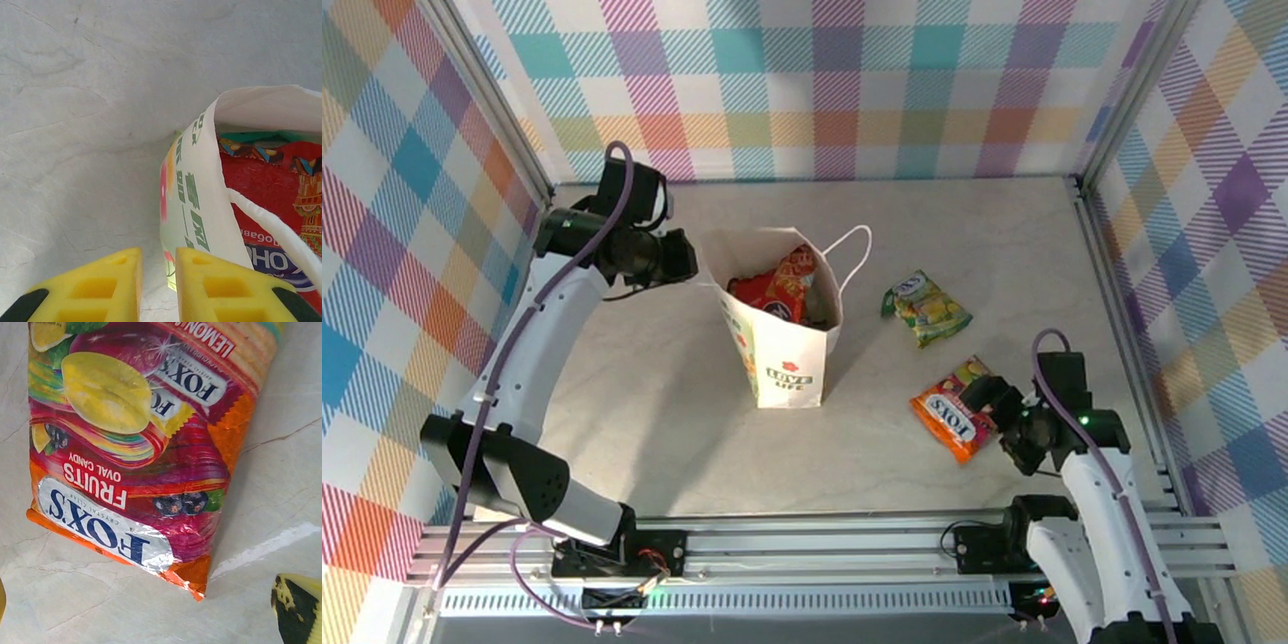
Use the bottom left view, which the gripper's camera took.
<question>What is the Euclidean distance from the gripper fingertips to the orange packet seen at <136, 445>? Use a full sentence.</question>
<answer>From the fingertips, the distance to the orange packet seen at <136, 445> comes to 5.8cm.</answer>
